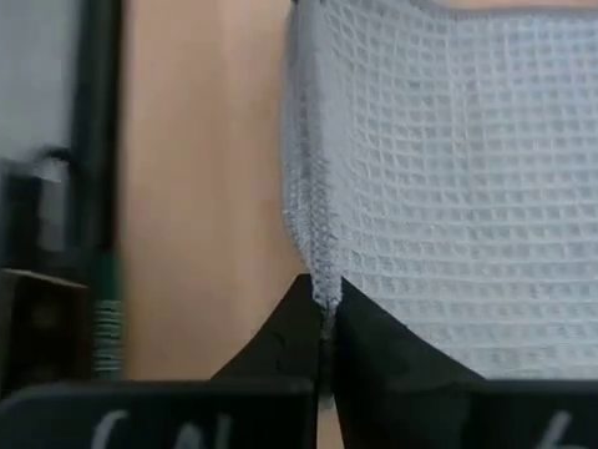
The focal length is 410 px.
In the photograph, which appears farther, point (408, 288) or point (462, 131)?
point (462, 131)

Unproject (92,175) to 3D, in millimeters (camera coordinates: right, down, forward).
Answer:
(-89, -21, 175)

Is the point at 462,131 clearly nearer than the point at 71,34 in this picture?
Yes

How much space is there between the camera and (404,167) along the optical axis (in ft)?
0.547

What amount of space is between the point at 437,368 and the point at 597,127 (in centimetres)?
16.5

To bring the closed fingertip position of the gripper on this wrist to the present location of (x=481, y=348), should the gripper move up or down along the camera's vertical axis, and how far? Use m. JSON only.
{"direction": "down", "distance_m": 0.026}

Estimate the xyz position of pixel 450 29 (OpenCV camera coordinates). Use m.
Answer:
(0.069, -0.089, 0.185)

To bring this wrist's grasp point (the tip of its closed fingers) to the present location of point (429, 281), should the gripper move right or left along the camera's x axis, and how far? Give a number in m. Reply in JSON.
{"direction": "right", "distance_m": 0.040}

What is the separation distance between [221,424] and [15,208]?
13.4cm

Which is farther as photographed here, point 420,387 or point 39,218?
point 39,218

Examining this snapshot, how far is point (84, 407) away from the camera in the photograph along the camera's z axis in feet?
0.118

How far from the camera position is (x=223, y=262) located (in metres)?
0.164

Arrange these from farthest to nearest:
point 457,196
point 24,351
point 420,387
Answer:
point 457,196
point 24,351
point 420,387

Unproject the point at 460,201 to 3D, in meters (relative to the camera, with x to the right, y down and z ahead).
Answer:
(0.065, -0.009, 0.164)

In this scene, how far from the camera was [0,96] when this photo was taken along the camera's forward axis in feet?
0.633

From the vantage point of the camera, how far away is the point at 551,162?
16.8 cm

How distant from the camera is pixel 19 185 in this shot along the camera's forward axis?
13.9 cm

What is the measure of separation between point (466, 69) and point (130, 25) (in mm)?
164

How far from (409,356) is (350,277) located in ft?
0.272

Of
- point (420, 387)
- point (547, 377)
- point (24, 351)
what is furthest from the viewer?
point (547, 377)

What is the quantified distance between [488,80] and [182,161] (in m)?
0.139

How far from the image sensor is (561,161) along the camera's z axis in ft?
0.553

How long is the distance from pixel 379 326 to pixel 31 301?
104 mm

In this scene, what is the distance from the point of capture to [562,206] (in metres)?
0.163

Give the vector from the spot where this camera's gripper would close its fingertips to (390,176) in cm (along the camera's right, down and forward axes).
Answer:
(2.8, -3.8, 5.5)

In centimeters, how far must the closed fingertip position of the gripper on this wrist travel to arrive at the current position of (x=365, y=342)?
3.8

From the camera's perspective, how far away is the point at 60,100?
0.622 feet
